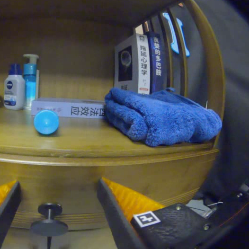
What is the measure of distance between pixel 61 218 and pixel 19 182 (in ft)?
0.24

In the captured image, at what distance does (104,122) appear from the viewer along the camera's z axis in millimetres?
301

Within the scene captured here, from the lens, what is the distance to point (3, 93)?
358mm

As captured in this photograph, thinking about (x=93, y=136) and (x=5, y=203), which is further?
(x=93, y=136)

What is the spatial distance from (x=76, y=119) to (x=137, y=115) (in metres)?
0.15

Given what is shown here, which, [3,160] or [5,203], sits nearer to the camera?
[5,203]

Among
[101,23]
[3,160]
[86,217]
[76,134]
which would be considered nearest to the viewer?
[3,160]

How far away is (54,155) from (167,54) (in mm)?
366

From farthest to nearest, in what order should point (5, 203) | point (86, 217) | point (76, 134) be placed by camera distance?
point (76, 134) > point (86, 217) > point (5, 203)

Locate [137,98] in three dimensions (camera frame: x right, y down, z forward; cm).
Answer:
(2.1, -4.1, 21.9)

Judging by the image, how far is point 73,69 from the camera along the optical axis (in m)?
0.44

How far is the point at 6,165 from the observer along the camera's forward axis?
10.4cm

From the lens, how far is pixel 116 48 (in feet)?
1.50

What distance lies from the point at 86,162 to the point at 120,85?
1.185 feet

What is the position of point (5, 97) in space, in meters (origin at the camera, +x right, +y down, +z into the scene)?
(-0.292, -0.084, 0.302)

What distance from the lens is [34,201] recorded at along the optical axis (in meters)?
0.12

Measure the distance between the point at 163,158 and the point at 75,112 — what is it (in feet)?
0.70

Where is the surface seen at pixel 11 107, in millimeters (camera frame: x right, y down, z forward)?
(-275, -52, 307)

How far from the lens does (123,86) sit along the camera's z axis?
43.3 cm

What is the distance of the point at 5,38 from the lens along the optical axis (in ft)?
1.03

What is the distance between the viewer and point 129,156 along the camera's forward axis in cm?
17.2

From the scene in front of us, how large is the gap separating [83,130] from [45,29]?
1.418 ft

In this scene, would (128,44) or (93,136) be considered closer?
(93,136)
